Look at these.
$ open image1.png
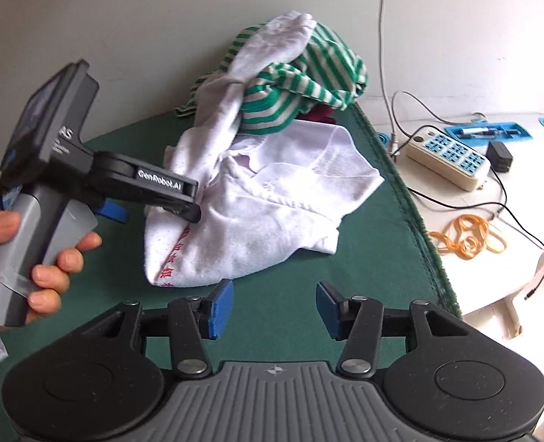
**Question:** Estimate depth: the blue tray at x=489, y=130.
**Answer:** 20.4 in.

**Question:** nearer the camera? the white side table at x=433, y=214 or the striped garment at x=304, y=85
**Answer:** The closer one is the striped garment.

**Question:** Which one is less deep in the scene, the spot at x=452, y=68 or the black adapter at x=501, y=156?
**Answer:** The black adapter at x=501, y=156, by the look of it.

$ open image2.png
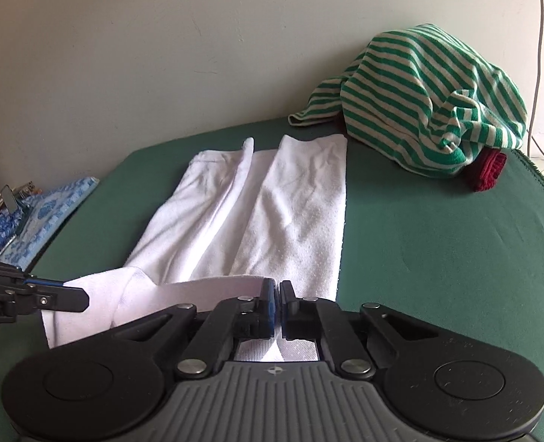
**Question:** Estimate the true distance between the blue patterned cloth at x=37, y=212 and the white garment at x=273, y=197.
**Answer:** That's roughly 27.2 in.

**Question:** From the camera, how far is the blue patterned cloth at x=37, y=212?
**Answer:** The blue patterned cloth at x=37, y=212 sits about 22.2 in away.

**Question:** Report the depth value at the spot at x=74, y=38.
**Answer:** Somewhere near 17.4 in.

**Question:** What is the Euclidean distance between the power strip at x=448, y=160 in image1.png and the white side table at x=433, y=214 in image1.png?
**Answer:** It's about 4.6 in.

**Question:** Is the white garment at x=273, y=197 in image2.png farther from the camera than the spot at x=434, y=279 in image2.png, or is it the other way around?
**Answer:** The white garment at x=273, y=197 in image2.png is further.

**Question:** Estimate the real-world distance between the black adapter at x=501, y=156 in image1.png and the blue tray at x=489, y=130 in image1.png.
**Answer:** Roughly 7.0 in in a straight line.

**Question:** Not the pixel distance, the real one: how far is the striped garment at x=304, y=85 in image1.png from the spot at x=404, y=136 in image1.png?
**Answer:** It's about 12.9 in.

